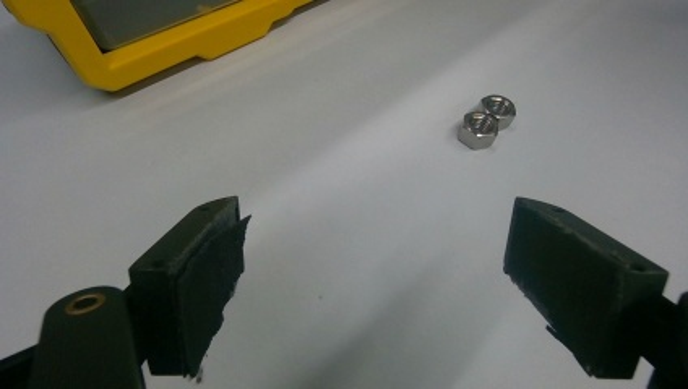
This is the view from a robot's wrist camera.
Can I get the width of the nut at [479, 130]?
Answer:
2.3 cm
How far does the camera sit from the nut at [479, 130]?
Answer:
21.5 cm
